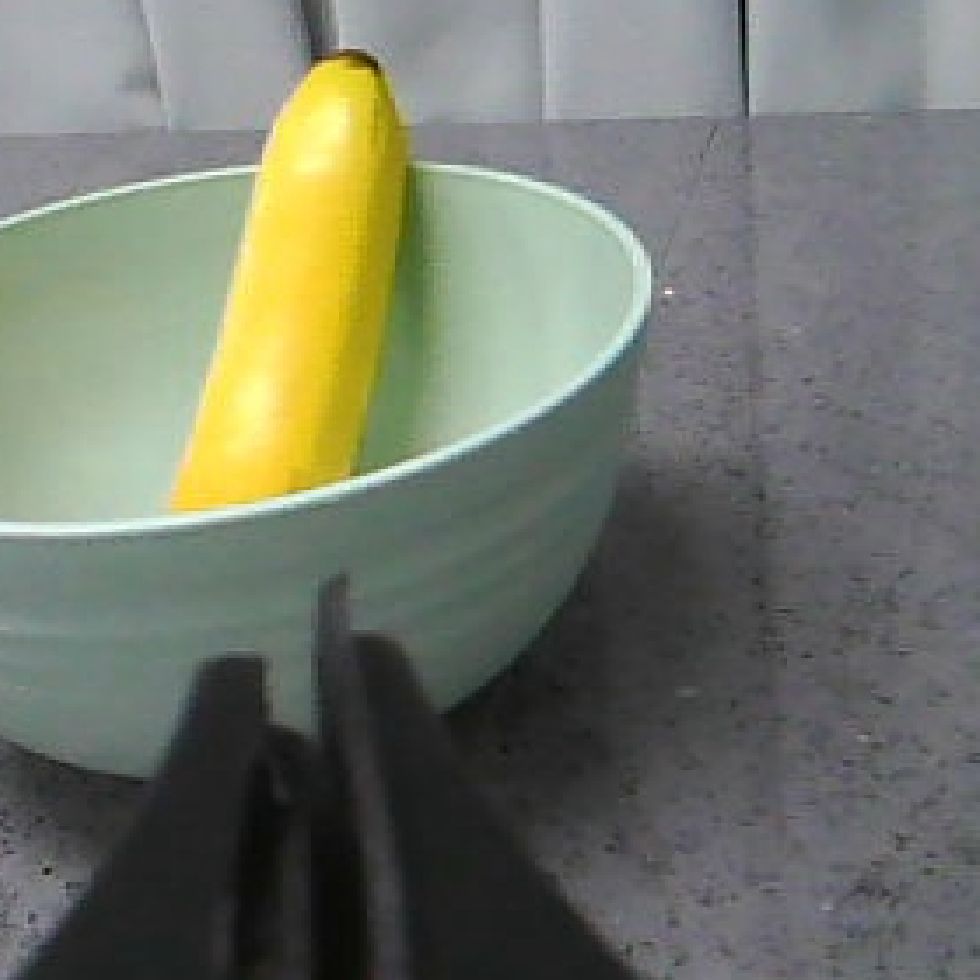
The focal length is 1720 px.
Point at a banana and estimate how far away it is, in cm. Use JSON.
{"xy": [309, 288], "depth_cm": 43.0}
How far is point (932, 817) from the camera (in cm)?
34.8
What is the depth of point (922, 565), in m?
0.431
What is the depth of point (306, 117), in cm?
44.8
